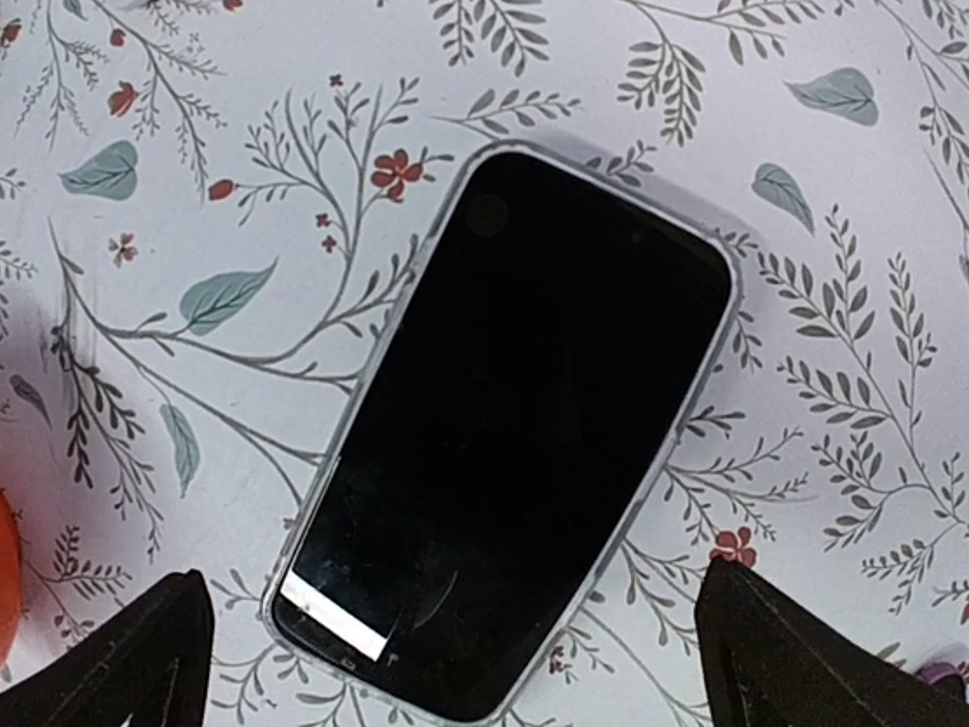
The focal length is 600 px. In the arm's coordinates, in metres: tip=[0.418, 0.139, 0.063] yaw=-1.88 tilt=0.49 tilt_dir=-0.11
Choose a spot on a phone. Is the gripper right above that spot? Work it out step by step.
Phone: at (537, 370)
Spot straight below the gripper: (470, 526)
Gap right in the image ≈ 0.016 m
Gap up in the image ≈ 0.038 m
Image right, in the arm's axes = (cos(yaw), sin(yaw)) = (cos(-1.88), sin(-1.88)) = (-0.304, -0.953)
Image up, in the arm's axes = (-sin(yaw), cos(yaw)) = (0.953, -0.304)
Move = gap right × image right + gap up × image up = 0.016 × (-0.304, -0.953) + 0.038 × (0.953, -0.304) = (0.031, -0.027) m
Goal = tip + move = (0.418, 0.139) + (0.031, -0.027) = (0.449, 0.112) m
Length of the move = √(0.031² + (-0.027)²) = 0.041 m
Lined up (within 0.02 m)? 0.041 ≥ 0.02, so no
